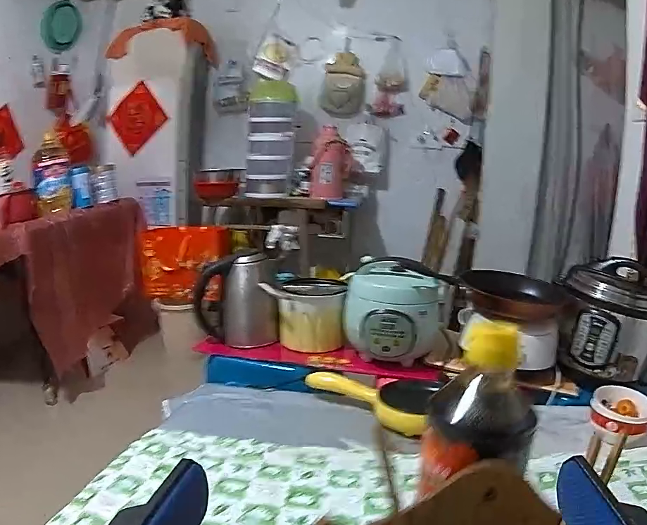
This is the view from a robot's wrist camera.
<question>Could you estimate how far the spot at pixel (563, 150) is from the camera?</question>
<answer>~1.99 m.</answer>
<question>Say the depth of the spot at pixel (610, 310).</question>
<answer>~0.77 m.</answer>
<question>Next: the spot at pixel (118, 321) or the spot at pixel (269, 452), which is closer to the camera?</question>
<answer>The spot at pixel (269, 452).</answer>
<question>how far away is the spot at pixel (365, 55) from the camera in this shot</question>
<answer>~2.27 m.</answer>
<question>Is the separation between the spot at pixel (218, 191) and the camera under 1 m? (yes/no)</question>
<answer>No.</answer>
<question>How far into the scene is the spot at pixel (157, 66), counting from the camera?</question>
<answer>~2.15 m.</answer>
